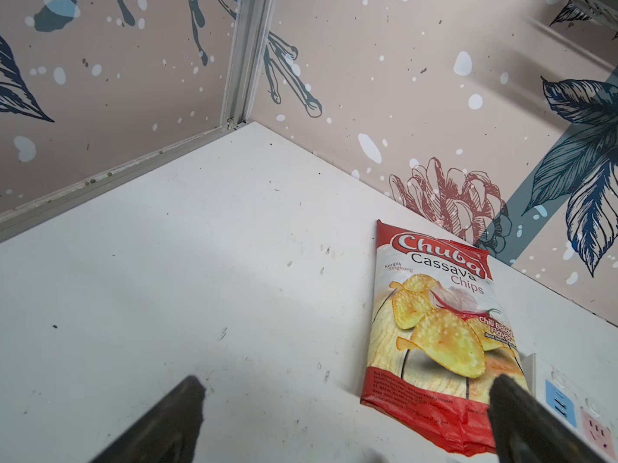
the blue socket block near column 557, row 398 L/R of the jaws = right
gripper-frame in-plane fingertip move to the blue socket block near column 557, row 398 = 24 centimetres to the right; 22 centimetres down
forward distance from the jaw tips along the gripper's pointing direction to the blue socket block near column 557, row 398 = 14 centimetres
